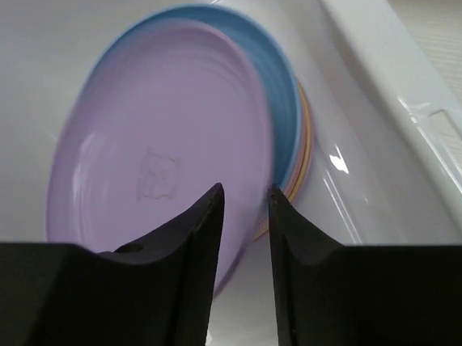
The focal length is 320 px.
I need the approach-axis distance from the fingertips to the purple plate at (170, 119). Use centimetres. Around 7.7 centimetres.
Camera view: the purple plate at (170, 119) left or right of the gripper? Left.
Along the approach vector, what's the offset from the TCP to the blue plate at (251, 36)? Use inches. Around 5.1 inches.
